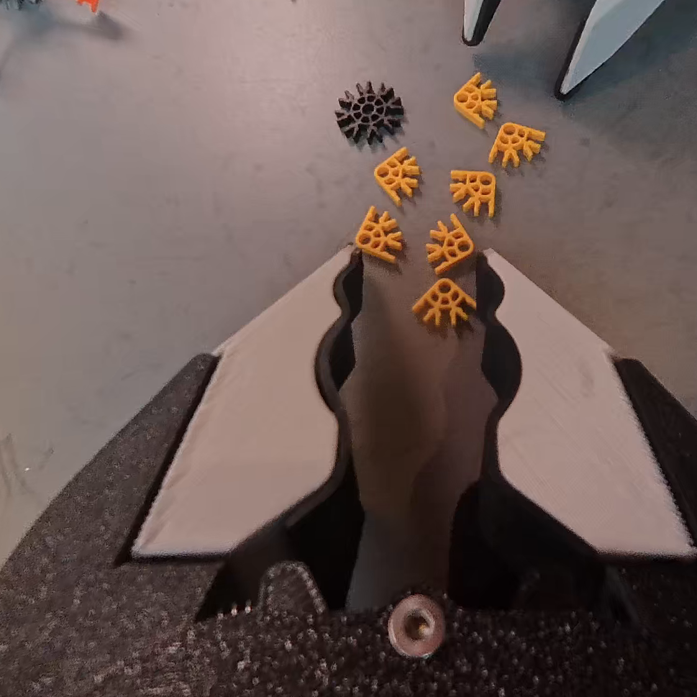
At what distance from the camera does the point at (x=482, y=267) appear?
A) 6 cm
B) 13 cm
B
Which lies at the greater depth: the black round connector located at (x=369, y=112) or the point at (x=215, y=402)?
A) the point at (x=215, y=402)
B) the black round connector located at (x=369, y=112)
B
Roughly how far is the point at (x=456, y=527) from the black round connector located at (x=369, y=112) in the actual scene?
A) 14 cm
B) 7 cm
A
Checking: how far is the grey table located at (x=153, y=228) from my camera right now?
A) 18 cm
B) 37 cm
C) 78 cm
A
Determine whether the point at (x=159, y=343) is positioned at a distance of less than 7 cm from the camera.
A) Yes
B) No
B
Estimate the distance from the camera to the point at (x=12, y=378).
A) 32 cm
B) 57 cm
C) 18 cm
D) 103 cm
C
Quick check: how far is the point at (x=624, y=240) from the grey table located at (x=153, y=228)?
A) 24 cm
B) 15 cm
B
